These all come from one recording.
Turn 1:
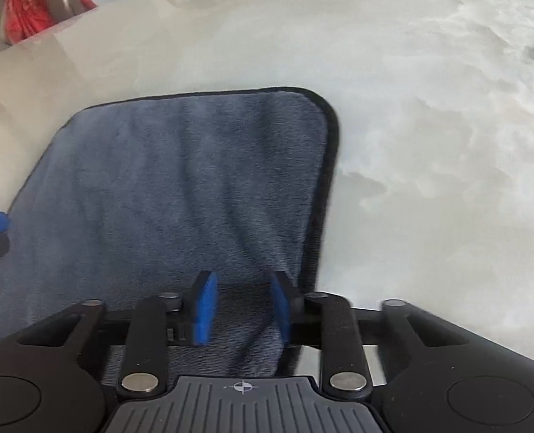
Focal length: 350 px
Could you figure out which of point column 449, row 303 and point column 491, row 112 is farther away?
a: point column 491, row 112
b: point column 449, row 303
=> a
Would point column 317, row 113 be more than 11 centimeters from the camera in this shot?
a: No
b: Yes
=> b
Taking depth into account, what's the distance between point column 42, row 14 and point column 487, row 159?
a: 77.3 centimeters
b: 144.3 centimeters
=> b
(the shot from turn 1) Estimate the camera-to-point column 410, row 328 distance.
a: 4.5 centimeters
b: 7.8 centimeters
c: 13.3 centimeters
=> b
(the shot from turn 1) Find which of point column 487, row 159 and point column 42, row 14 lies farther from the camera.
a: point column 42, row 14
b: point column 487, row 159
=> a
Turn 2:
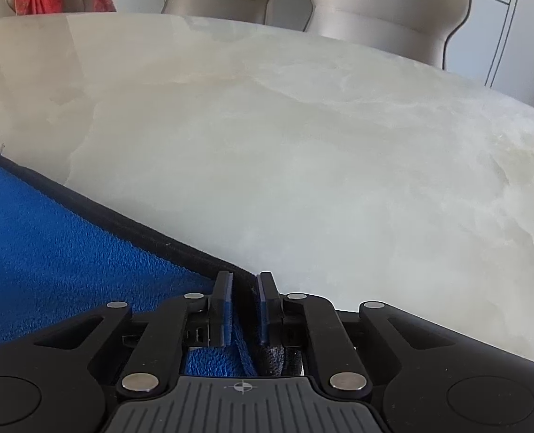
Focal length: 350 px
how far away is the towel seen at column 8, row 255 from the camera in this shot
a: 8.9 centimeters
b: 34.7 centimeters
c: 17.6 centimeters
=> c
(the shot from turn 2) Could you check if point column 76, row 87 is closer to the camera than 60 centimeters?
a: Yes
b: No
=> a
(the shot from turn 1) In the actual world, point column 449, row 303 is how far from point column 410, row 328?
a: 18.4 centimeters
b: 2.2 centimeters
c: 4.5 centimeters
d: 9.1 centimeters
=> d
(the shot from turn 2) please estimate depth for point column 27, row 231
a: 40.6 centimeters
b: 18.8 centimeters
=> b
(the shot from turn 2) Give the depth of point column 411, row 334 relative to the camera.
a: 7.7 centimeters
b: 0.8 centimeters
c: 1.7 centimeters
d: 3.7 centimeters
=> a
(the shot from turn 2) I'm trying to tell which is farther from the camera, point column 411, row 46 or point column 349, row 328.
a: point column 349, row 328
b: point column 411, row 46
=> b
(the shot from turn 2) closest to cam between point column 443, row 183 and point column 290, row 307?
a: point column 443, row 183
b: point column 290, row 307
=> b
